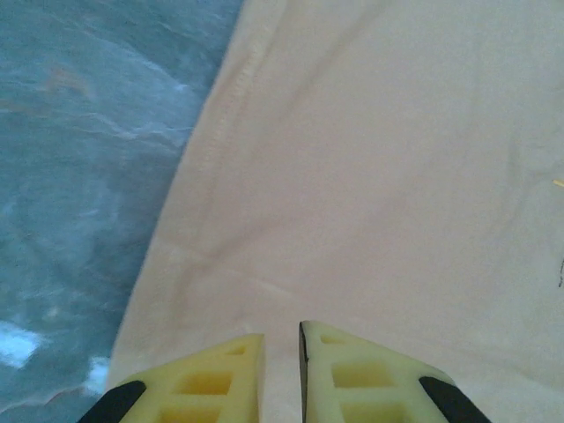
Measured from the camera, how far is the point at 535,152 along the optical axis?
236 millimetres

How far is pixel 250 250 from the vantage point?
17.3 cm

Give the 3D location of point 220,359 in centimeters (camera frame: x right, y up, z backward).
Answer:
(-1.1, -2.9, -6.9)

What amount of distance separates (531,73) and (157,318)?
0.901ft

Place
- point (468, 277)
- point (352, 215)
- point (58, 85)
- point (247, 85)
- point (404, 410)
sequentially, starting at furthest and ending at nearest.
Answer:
point (468, 277) → point (352, 215) → point (247, 85) → point (58, 85) → point (404, 410)

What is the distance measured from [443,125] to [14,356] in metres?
0.25

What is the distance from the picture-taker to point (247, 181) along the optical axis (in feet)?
0.56

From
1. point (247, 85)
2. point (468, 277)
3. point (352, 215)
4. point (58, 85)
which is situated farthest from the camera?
point (468, 277)

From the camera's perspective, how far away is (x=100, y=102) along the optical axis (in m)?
0.14

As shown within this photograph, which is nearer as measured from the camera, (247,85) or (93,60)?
(93,60)

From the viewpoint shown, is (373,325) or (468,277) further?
(468,277)

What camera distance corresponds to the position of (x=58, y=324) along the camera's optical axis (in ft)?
0.48

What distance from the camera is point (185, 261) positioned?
163 mm

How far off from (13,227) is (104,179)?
0.04 m

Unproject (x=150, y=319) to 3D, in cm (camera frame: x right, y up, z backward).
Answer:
(-5.9, -5.0, -16.0)

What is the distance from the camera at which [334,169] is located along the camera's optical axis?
18.5 centimetres

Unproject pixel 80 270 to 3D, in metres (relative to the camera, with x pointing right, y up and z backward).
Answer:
(-0.085, -0.025, -0.148)

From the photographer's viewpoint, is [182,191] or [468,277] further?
[468,277]

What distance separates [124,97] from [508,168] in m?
0.23

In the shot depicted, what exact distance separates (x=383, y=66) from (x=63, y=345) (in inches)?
8.22

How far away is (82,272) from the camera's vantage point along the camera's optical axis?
0.488 feet

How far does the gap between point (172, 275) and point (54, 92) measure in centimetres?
9.1

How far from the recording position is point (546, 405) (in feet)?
0.87
